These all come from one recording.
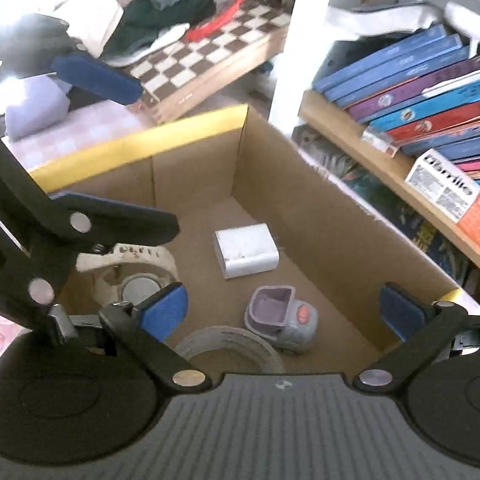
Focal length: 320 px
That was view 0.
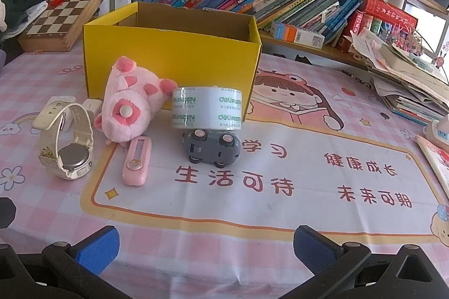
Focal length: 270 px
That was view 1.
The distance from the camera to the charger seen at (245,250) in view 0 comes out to 11.1 inches.
